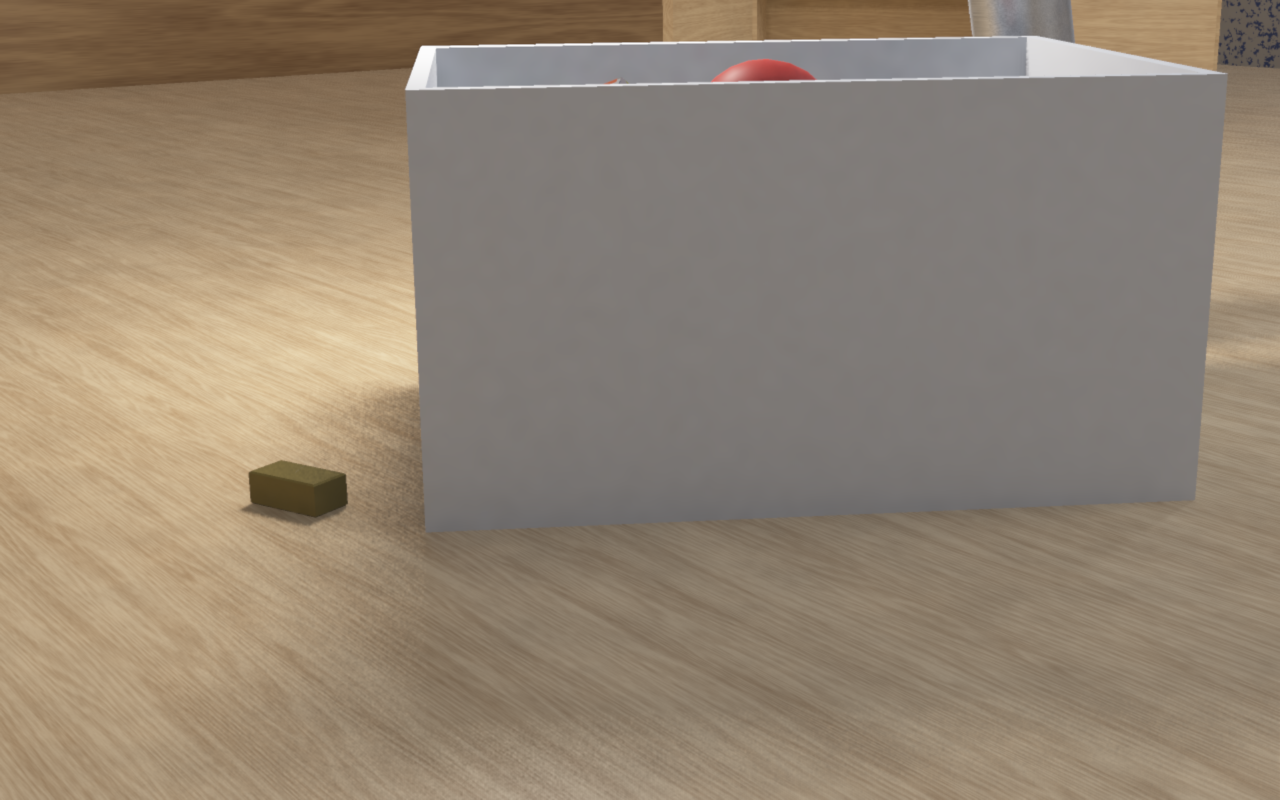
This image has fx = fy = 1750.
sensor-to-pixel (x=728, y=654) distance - 72.9 cm
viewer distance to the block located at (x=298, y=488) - 90.4 cm
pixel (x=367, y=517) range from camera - 90.3 cm
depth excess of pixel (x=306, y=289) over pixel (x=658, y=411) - 59.5 cm
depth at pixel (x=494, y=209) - 84.0 cm
